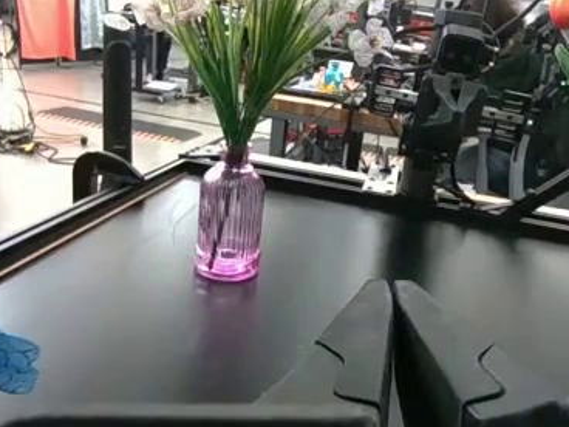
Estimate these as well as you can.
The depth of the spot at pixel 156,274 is nineteen inches.
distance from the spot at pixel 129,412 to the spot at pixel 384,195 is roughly twenty-nine inches
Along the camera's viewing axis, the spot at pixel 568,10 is ten inches out.
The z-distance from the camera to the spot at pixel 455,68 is twenty-two inches.
